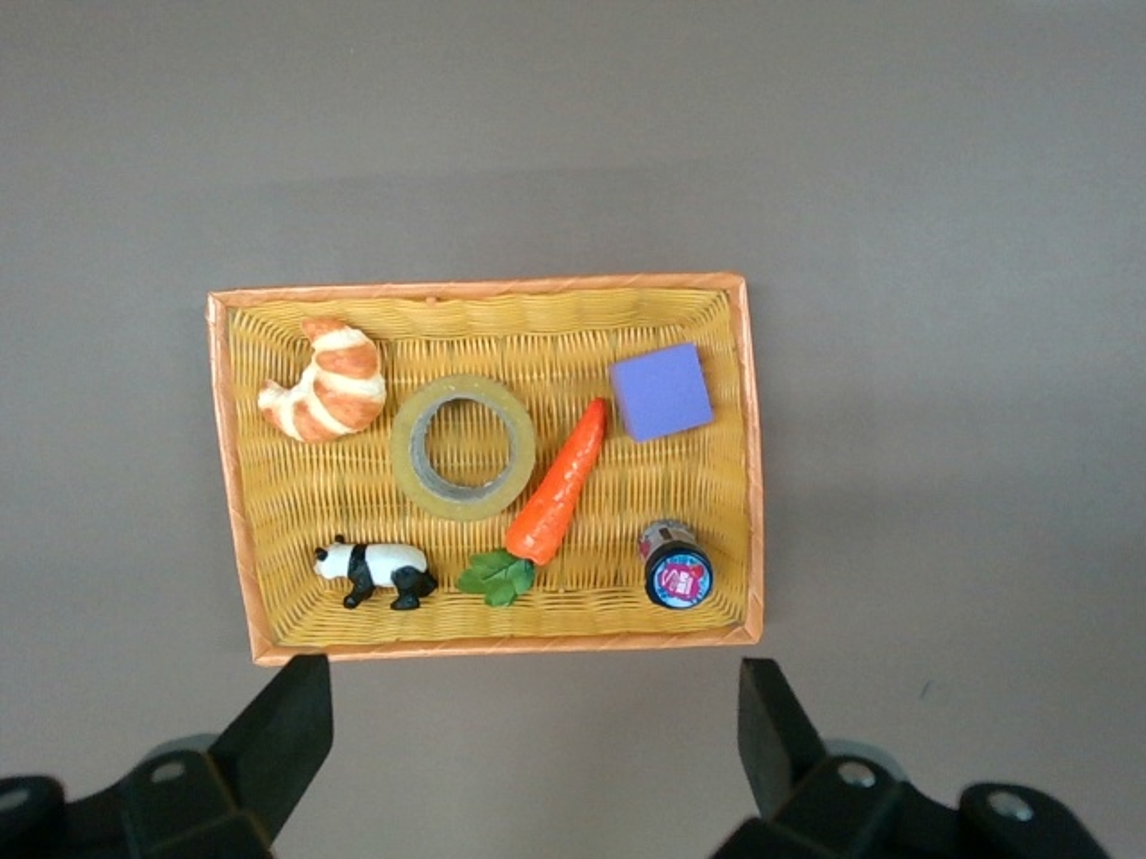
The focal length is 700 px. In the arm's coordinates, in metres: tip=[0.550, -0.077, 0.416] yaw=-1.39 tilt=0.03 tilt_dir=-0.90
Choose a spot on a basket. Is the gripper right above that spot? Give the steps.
Basket: at (547, 339)
Where the gripper would land: (552, 481)
Offset right in the picture ≈ -0.003 m
Offset up in the picture ≈ 0.113 m
Picture right, in the arm's axes = (cos(yaw), sin(yaw)) = (cos(-1.39), sin(-1.39)) = (0.180, -0.984)
Picture up, in the arm's axes = (-sin(yaw), cos(yaw)) = (0.984, 0.180)
Move = offset right × picture right + offset up × picture up = -0.003 × (0.180, -0.984) + 0.113 × (0.984, 0.180) = (0.111, 0.023) m
Goal = tip + move = (0.550, -0.077) + (0.111, 0.023) = (0.661, -0.054) m
Distance to move = √(0.111² + 0.023²) = 0.113 m
Lined up (within 0.02 m)? 0.113 ≥ 0.02, so no
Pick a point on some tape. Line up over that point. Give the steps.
Tape: at (455, 501)
Where the gripper would land: (552, 481)
Offset right in the picture ≈ -0.073 m
Offset up in the picture ≈ -0.012 m
Picture right, in the arm's axes = (cos(yaw), sin(yaw)) = (cos(-1.39), sin(-1.39)) = (0.180, -0.984)
Picture up, in the arm's axes = (-sin(yaw), cos(yaw)) = (0.984, 0.180)
Move = offset right × picture right + offset up × picture up = -0.073 × (0.180, -0.984) + (-0.012) × (0.984, 0.180) = (-0.025, 0.070) m
Goal = tip + move = (0.550, -0.077) + (-0.025, 0.070) = (0.525, -0.007) m
Distance to move = √((-0.025)² + 0.070²) = 0.074 m
Lined up already (within 0.02 m)? 0.074 ≥ 0.02, so no
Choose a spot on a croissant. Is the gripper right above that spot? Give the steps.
Croissant: at (335, 398)
Where the gripper would land: (552, 481)
Offset right in the picture ≈ -0.159 m
Offset up in the picture ≈ 0.069 m
Picture right, in the arm's axes = (cos(yaw), sin(yaw)) = (cos(-1.39), sin(-1.39)) = (0.180, -0.984)
Picture up, in the arm's axes = (-sin(yaw), cos(yaw)) = (0.984, 0.180)
Move = offset right × picture right + offset up × picture up = -0.159 × (0.180, -0.984) + 0.069 × (0.984, 0.180) = (0.039, 0.169) m
Goal = tip + move = (0.550, -0.077) + (0.039, 0.169) = (0.589, 0.092) m
Distance to move = √(0.039² + 0.169²) = 0.173 m
Lined up (within 0.02 m)? 0.173 ≥ 0.02, so no
